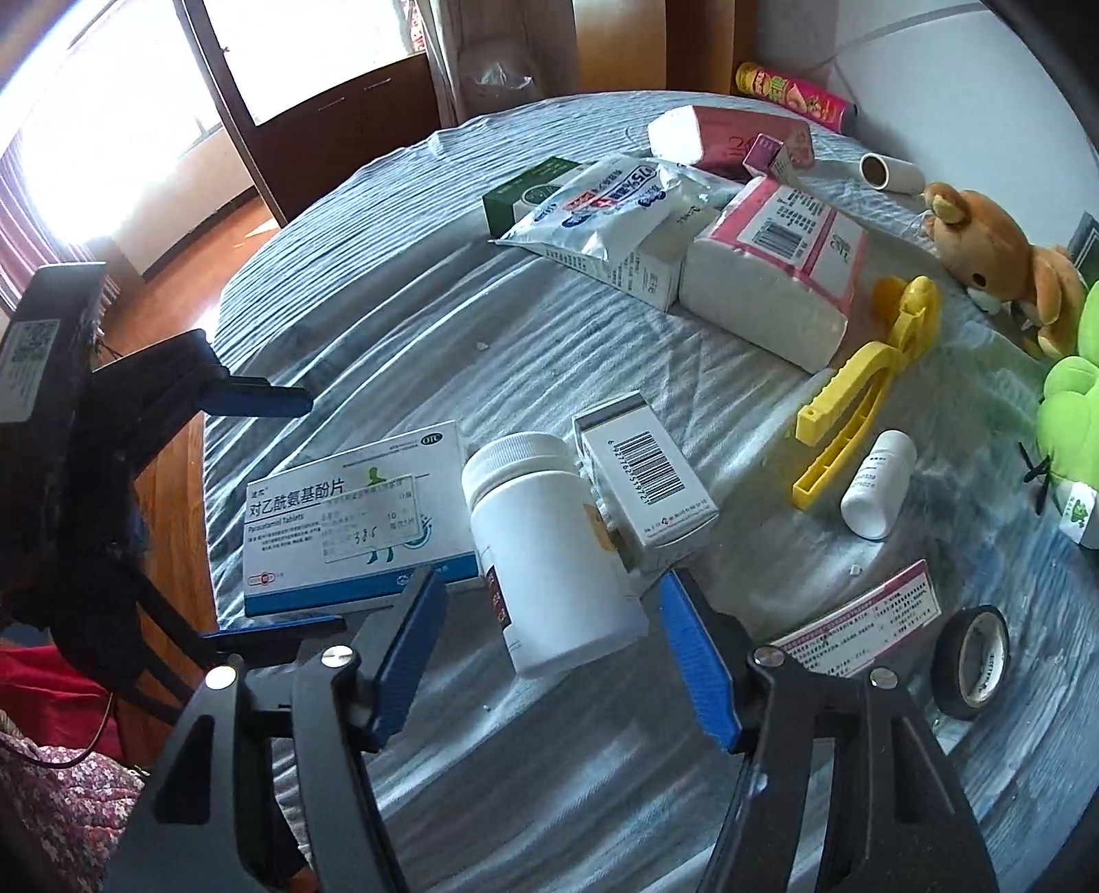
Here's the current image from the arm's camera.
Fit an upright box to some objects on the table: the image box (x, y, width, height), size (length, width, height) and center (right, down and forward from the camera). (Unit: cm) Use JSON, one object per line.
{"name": "small white bottle", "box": [841, 430, 76, 111], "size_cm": [5.4, 2.9, 2.3], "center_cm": [15.0, 1.4, 15.0]}

